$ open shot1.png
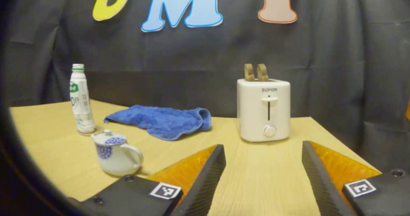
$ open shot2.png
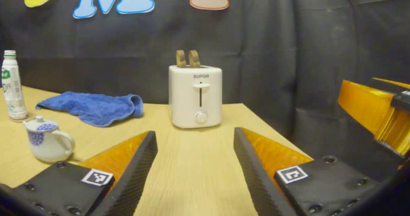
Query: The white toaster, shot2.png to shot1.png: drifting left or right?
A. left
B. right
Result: B. right
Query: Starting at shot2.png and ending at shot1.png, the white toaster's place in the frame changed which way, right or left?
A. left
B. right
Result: B. right
